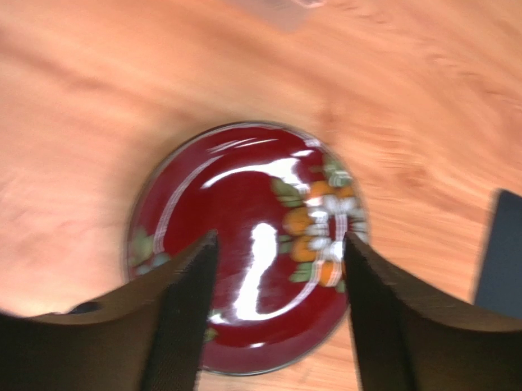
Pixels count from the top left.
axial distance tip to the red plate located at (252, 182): 0.076 m
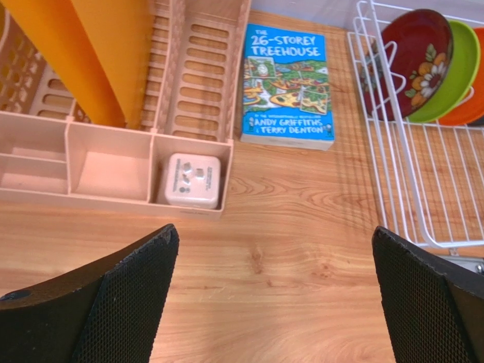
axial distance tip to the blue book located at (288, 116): 0.302 m
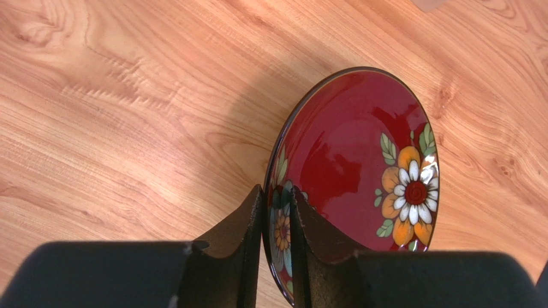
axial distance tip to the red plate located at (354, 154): 0.038 m
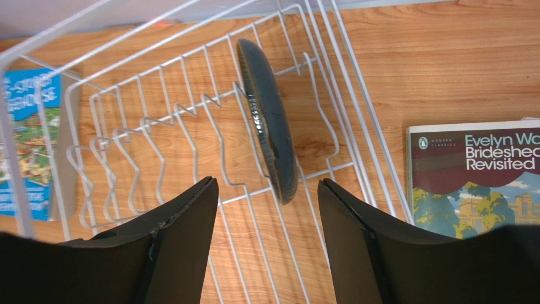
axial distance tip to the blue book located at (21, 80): 0.224 m
